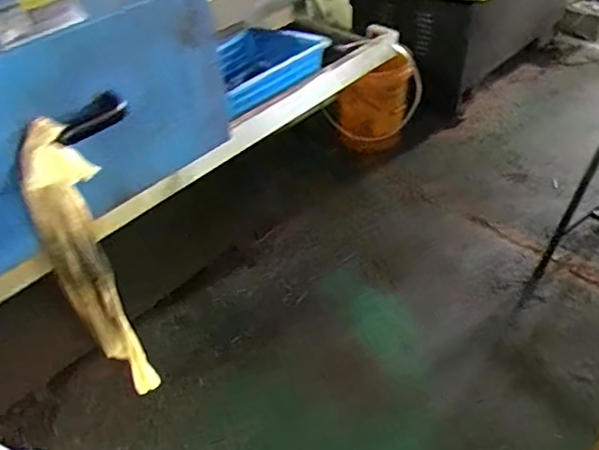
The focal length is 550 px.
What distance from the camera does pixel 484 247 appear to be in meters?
2.086

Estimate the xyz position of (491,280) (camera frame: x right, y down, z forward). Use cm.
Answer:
(67.7, 19.7, 196.8)

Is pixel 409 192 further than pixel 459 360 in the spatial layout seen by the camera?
Yes

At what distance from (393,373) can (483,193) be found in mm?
888

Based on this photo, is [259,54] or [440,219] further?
[440,219]

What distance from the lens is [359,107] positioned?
8.296 ft

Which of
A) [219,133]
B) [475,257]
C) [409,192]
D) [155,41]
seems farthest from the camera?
[409,192]

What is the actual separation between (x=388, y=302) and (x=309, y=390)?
1.294ft

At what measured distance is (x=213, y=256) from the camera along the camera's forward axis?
2039 millimetres

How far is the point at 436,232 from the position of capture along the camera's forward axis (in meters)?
2.134

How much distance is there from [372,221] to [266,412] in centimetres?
84.7

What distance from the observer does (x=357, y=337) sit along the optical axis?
1.849m

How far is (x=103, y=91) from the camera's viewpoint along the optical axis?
3.159 ft

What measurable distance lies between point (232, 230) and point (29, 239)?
4.025 ft

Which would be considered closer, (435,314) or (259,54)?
(259,54)

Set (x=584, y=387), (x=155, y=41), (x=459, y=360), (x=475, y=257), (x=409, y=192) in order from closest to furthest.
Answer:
(x=155, y=41), (x=584, y=387), (x=459, y=360), (x=475, y=257), (x=409, y=192)

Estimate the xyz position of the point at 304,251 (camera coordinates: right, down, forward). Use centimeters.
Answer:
(2.0, 10.0, 206.9)

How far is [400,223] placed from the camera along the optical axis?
2176mm

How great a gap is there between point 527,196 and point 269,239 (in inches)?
42.79

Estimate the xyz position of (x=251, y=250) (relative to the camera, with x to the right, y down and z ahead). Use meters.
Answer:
(-0.178, 0.095, 2.064)

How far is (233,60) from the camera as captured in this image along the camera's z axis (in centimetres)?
163.2

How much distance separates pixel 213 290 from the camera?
1.912 metres

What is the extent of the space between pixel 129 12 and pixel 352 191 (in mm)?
1515
